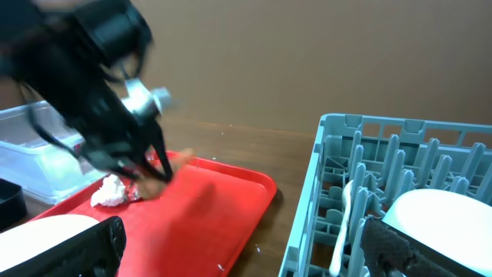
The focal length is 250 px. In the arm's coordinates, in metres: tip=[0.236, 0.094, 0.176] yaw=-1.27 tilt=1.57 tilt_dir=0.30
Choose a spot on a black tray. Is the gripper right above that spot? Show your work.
Black tray: at (12, 204)
Spot straight below the gripper: below the picture
Gap right in the picture ≈ -0.350 m
Gap up in the picture ≈ 0.216 m
Picture right, in the arm's axes = (cos(yaw), sin(yaw)) = (cos(-1.27), sin(-1.27)) = (0.296, -0.955)
Picture up, in the arm's axes = (-sin(yaw), cos(yaw)) = (0.955, 0.296)
Move = gap right × picture right + gap up × picture up = -0.350 × (0.296, -0.955) + 0.216 × (0.955, 0.296) = (0.103, 0.398) m
Target = tip + move = (0.236, 0.094) + (0.103, 0.398) = (0.339, 0.492) m
Length of the move = √(0.103² + 0.398²) = 0.411 m
Lined up (within 0.02 m)? 0.411 ≥ 0.02, so no
